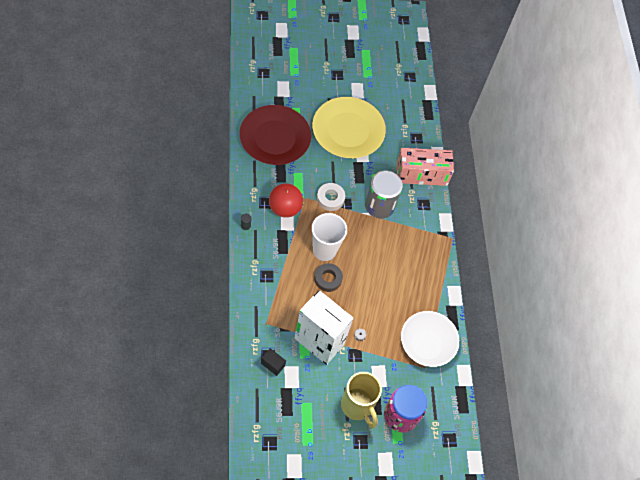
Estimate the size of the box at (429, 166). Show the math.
Actual size ≈ 13.5 cm
Opposite edges: (397, 165), (453, 168)
Apparent size = sqrt((453 - 397)^2 + (168 - 165)^2) = 56 px
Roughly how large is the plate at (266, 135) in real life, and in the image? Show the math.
Actual size ≈ 17.5 cm
Opposite edges: (240, 135), (310, 135)
Apparent size = 310 - 240 = 70 px
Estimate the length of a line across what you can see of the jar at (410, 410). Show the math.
Actual size ≈ 7.5 cm
Opposite edges: (389, 400), (422, 416)
Apparent size = sqrt((422 - 389)^2 + (416 - 400)^2) = 37 px
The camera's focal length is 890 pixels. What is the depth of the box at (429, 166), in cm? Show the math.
Distance from the camera = focal length * actual size / apparent size = 890 * 13.5 / 56 = 214.6 cm
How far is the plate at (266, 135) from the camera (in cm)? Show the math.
Distance from the camera = focal length * actual size / apparent size = 890 * 17.5 / 70 = 222.5 cm
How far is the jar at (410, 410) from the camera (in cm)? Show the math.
Distance from the camera = focal length * actual size / apparent size = 890 * 7.5 / 37 = 180.4 cm
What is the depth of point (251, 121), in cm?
222.0
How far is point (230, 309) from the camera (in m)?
1.999
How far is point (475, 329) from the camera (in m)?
2.691
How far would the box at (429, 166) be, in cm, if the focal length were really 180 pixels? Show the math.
Distance from the camera = focal length * actual size / apparent size = 180 * 13.5 / 56 = 43.4 cm
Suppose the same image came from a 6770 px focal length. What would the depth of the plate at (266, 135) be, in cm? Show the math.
Distance from the camera = focal length * actual size / apparent size = 6770 * 17.5 / 70 = 1692.5 cm
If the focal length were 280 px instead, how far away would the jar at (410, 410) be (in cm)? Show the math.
Distance from the camera = focal length * actual size / apparent size = 280 * 7.5 / 37 = 56.8 cm
